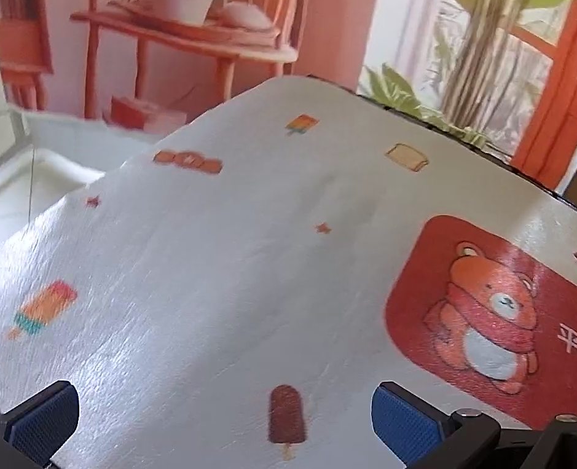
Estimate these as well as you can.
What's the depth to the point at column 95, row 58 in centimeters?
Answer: ~84.9 cm
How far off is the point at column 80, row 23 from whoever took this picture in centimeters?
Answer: ~79.9 cm
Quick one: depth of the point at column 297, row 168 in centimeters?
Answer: ~42.3 cm
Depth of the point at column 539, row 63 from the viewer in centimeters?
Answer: ~59.1 cm
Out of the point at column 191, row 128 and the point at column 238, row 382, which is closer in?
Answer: the point at column 238, row 382
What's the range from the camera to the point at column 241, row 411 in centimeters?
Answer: ~24.1 cm
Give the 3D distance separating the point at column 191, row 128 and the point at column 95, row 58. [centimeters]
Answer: ~56.3 cm
